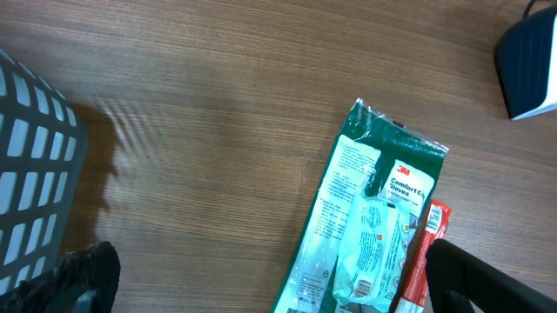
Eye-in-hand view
- Would tapping the package located at 384,157 from the left move it closer to the middle of the image?
= no
- Going by the picture, should the package located at 384,157 be shifted right or left to make it more off-centre?
= right
